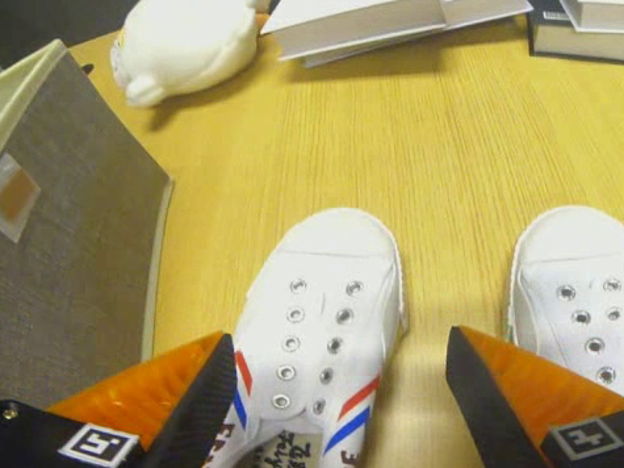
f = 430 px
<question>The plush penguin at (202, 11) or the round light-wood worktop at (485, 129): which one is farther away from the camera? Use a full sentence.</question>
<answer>Looking at the plush penguin at (202, 11) and the round light-wood worktop at (485, 129), the one further back is the plush penguin.</answer>
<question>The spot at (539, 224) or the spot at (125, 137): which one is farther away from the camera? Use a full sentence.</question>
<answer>Looking at the spot at (539, 224) and the spot at (125, 137), the one further back is the spot at (125, 137).</answer>
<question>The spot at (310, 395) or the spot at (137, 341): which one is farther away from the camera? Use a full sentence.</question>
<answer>Looking at the spot at (310, 395) and the spot at (137, 341), the one further back is the spot at (137, 341).</answer>
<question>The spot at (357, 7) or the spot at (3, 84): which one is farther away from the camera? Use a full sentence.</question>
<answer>Looking at the spot at (357, 7) and the spot at (3, 84), the one further back is the spot at (357, 7).</answer>
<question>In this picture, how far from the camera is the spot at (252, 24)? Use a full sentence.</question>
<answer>The camera is separated from the spot at (252, 24) by 391 mm.</answer>
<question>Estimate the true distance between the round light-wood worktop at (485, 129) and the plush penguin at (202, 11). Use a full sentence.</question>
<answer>The distance of the round light-wood worktop at (485, 129) from the plush penguin at (202, 11) is about 304 mm.</answer>
